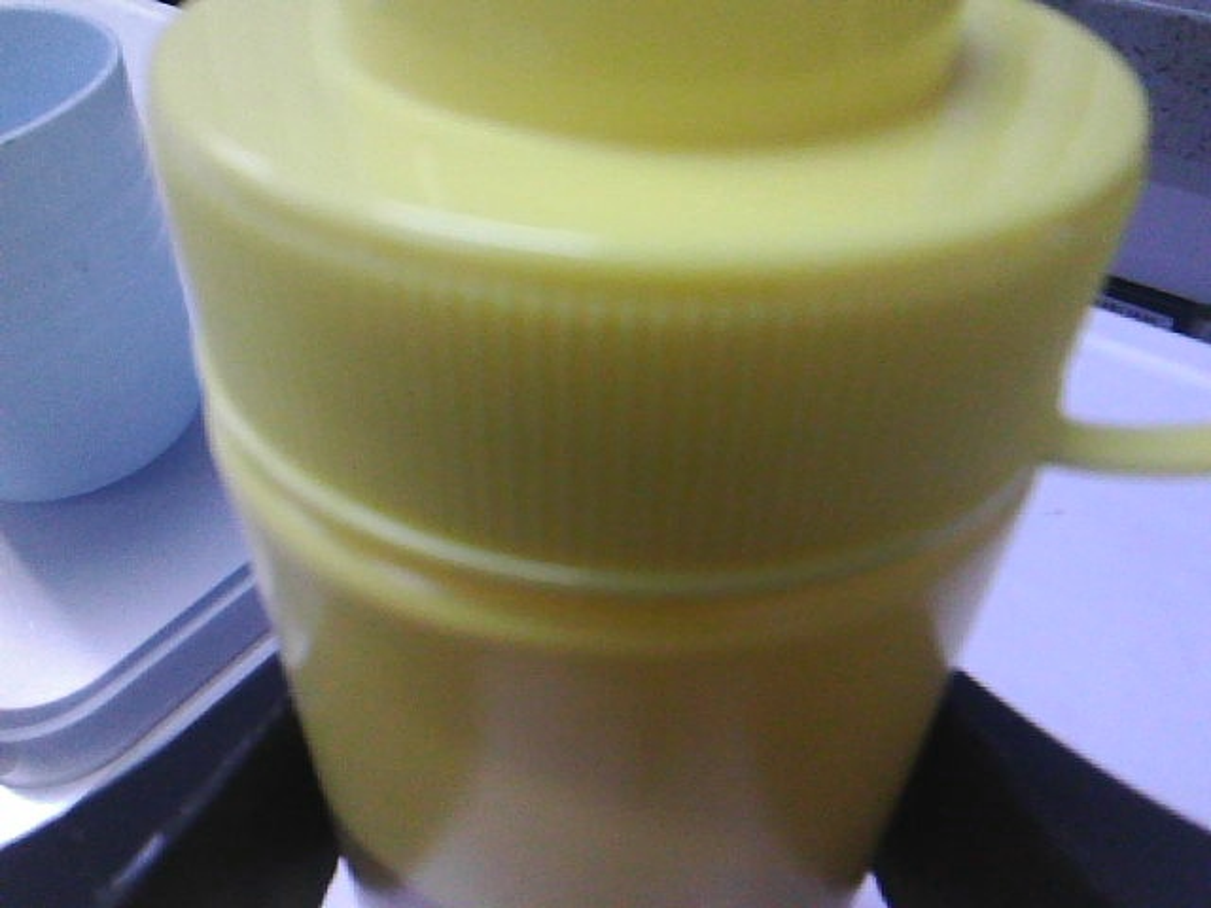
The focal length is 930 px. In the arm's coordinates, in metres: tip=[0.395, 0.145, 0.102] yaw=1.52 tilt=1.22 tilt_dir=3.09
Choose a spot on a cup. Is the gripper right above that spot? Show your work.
Cup: at (99, 386)
Going straight down, the gripper lands at: (623, 687)
Offset right in the picture ≈ -0.103 m
Offset up in the picture ≈ 0.083 m
Picture right, in the arm's axes = (cos(yaw), sin(yaw)) = (cos(1.52), sin(1.52)) = (0.051, 0.999)
Picture up, in the arm's axes = (-sin(yaw), cos(yaw)) = (-0.999, 0.051)
Move = offset right * picture right + offset up * picture up = -0.103 * (0.051, 0.999) + 0.083 * (-0.999, 0.051) = (-0.088, -0.099) m
Goal = tip + move = (0.395, 0.145) + (-0.088, -0.099) = (0.307, 0.046) m
Distance to move = sqrt((-0.088)^2 + (-0.099)^2) = 0.132 m
Lined up (within 0.02 m)? 0.132 >= 0.02, so no
